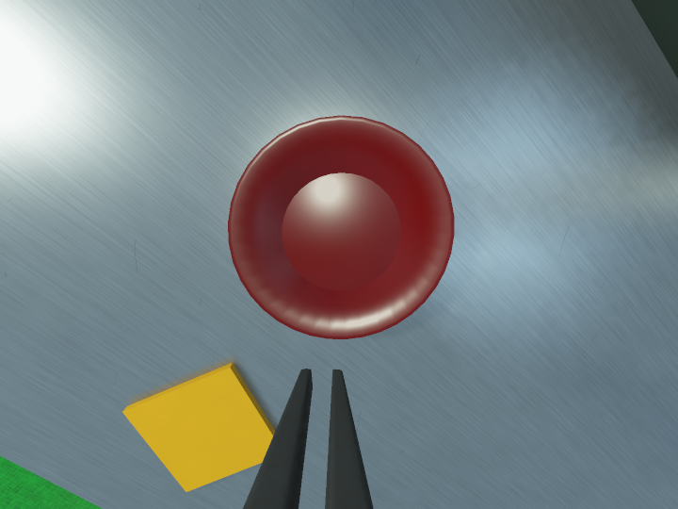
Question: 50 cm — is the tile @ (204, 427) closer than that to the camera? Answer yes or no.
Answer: yes

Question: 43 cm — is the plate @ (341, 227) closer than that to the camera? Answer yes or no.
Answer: yes

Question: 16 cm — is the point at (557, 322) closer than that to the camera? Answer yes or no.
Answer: no

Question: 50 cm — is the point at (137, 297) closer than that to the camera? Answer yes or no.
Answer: yes

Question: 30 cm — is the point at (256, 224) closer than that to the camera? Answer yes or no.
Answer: yes

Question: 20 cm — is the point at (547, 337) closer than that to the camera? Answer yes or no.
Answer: no

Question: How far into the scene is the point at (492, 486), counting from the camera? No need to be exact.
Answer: Roughly 31 cm from the viewpoint.

